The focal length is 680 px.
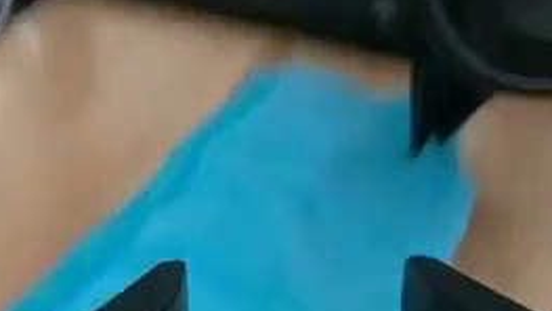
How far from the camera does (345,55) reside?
1.561 ft

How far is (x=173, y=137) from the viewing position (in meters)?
0.365

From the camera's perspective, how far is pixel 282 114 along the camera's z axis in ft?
1.302

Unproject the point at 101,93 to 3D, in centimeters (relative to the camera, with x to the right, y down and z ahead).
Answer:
(-10.2, -3.6, 39.1)

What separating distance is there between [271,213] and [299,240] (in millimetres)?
21

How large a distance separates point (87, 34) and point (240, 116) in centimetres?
13.5

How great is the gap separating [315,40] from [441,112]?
15.3 centimetres

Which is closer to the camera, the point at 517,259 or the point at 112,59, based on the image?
the point at 517,259

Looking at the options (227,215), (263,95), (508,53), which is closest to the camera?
(508,53)

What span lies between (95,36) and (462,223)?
26.2 cm

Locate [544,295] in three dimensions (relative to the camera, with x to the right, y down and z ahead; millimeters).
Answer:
(119, 62, 311)

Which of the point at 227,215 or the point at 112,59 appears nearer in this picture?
the point at 227,215

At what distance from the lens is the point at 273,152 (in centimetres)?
36.4

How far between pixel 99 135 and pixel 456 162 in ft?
0.640

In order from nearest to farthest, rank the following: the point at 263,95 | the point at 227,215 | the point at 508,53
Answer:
the point at 508,53 < the point at 227,215 < the point at 263,95

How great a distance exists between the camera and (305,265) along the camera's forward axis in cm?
29.8

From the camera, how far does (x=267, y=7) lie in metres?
0.486

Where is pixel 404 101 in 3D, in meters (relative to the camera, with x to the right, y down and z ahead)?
(0.078, -0.033, 0.430)

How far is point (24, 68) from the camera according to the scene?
1.319ft

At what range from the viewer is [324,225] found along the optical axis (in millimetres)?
322

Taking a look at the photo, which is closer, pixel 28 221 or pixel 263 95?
pixel 28 221

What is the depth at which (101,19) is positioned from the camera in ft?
1.540

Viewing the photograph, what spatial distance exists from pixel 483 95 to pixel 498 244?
7.4 cm
